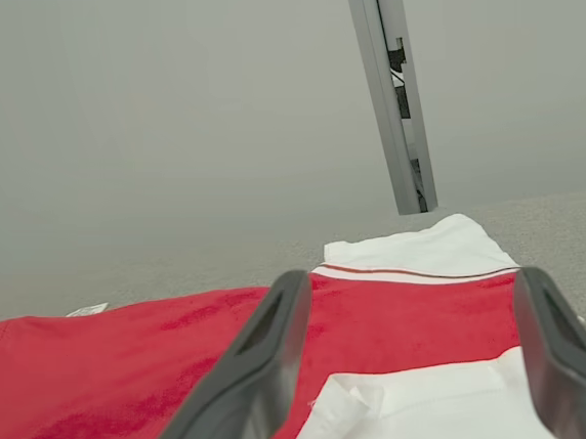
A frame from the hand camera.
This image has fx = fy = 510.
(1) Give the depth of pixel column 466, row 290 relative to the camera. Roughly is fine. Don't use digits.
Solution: Thirty-two centimetres.
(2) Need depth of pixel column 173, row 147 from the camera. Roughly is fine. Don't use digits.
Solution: Eighty-four centimetres.
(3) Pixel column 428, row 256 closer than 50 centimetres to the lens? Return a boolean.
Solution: True
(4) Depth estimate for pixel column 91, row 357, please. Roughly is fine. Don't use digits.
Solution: Forty centimetres.
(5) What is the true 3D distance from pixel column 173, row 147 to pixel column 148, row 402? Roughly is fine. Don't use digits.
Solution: Fifty-seven centimetres.
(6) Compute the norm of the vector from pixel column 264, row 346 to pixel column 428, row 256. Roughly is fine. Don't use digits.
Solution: Thirty-two centimetres.
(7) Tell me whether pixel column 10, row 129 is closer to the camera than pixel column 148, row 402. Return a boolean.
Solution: False
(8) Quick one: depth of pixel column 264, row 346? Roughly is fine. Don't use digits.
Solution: Nine centimetres.
